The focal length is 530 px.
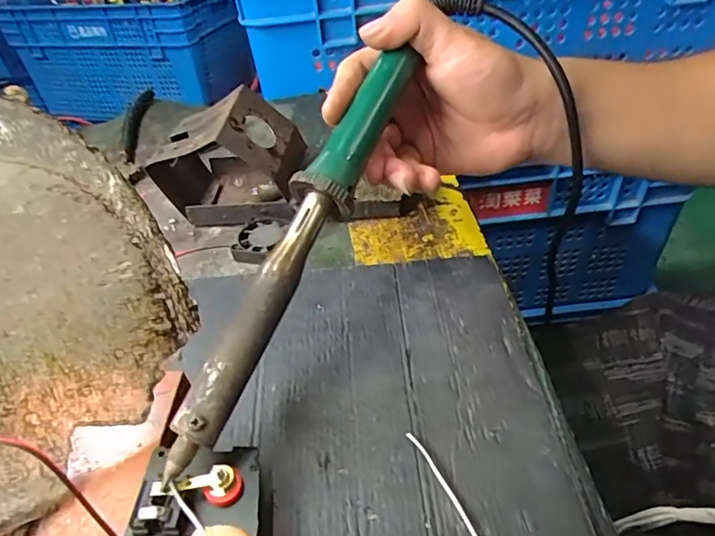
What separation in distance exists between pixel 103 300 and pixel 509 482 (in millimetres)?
195

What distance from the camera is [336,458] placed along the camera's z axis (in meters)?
0.254

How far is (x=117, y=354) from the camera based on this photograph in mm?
239

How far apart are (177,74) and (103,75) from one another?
0.218 meters

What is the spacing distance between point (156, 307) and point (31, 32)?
143.7cm

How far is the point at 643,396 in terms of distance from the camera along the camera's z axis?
401 mm

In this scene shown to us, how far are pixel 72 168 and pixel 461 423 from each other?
20.2 cm

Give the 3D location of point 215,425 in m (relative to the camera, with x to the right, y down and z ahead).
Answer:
(-0.058, 0.065, 0.218)

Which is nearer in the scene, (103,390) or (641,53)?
(103,390)

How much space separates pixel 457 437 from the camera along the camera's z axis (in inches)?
10.05

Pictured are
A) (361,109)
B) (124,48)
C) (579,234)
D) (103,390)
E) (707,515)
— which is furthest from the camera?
(124,48)

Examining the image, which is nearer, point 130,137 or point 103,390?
point 103,390

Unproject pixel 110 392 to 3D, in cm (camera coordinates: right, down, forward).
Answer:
(-11.2, 5.6, 24.0)

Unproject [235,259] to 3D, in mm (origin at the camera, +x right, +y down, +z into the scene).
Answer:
(-86, -6, 373)

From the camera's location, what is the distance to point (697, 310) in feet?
1.411

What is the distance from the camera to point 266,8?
20.97 inches

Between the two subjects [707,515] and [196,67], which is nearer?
[707,515]

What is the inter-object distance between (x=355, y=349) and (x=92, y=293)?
140 mm

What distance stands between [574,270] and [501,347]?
23.41 inches

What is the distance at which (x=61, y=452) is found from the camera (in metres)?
0.231

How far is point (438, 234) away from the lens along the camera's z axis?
0.374 meters

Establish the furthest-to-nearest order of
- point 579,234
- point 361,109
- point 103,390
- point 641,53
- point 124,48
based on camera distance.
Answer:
point 124,48, point 579,234, point 641,53, point 361,109, point 103,390

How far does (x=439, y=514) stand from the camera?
0.229 meters
